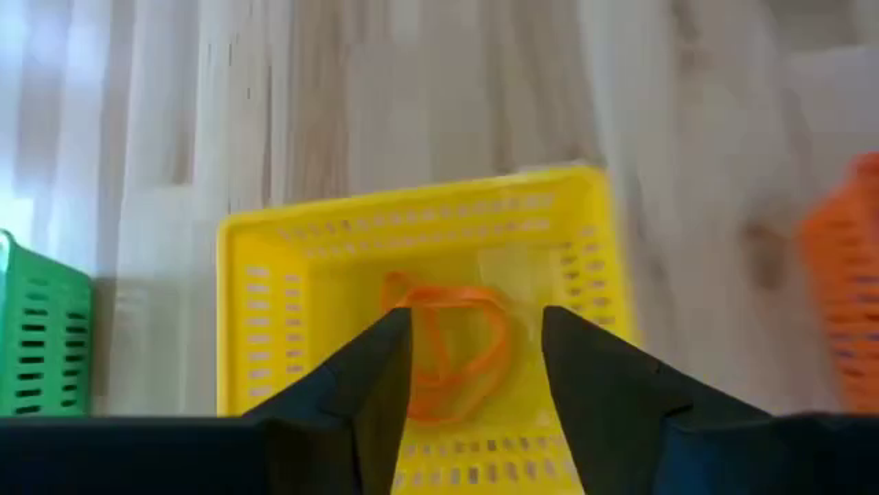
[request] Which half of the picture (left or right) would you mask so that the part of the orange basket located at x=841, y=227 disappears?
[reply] right
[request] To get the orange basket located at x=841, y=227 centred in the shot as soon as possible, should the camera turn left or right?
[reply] right
